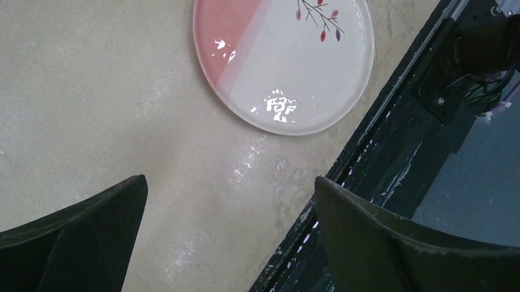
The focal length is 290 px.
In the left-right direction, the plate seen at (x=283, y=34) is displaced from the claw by 5.0 cm to the right.
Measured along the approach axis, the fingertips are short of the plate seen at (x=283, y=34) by 19.8 cm.
